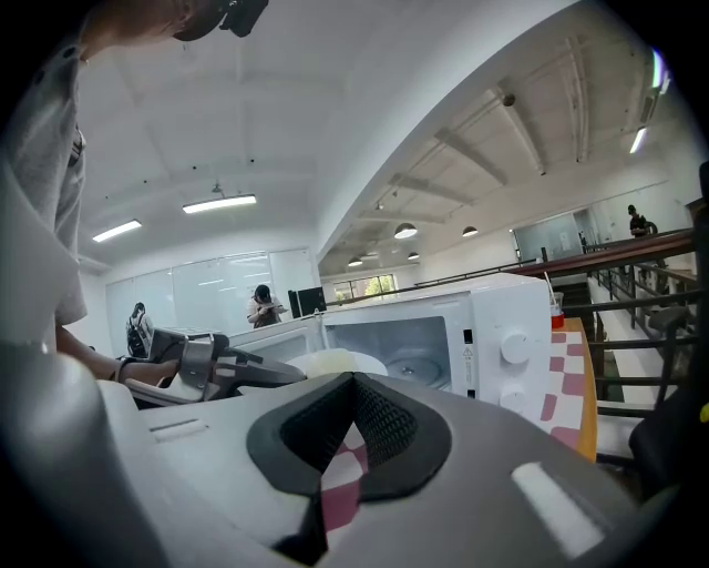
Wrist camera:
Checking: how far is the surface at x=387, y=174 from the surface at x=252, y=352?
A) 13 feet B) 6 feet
B
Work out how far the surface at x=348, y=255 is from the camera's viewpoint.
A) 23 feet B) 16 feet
B
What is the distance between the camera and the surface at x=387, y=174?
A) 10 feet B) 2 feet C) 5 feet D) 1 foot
C
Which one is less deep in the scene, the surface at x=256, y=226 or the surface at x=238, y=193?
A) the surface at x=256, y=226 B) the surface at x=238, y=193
B
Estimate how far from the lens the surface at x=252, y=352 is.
1 foot
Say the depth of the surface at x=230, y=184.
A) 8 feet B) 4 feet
A
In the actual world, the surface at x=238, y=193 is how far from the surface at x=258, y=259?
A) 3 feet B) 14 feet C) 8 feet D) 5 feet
D
